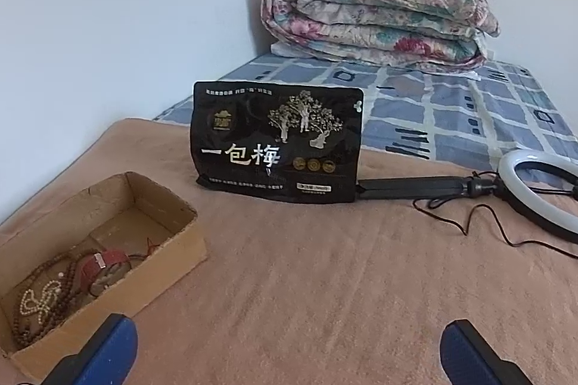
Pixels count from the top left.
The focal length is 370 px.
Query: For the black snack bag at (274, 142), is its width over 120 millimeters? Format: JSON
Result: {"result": true}
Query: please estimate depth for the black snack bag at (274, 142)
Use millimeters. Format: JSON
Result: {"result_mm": 493}
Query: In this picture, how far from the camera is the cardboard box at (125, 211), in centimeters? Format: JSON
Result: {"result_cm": 48.4}
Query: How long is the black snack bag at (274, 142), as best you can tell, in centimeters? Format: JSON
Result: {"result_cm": 23.4}
